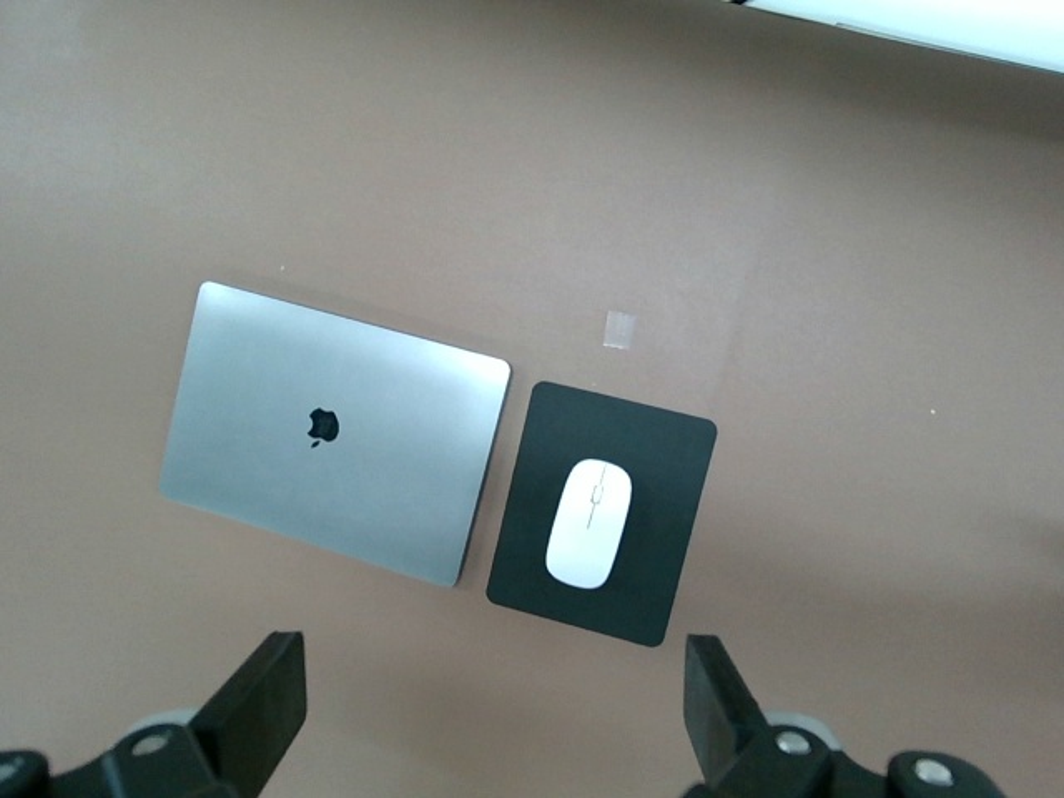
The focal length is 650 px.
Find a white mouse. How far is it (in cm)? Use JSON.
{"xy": [596, 494], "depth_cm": 56.0}
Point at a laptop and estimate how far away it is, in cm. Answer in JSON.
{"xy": [338, 433], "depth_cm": 58.6}
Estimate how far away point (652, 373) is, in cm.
55.3
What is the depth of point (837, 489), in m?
0.538
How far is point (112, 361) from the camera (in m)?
0.622
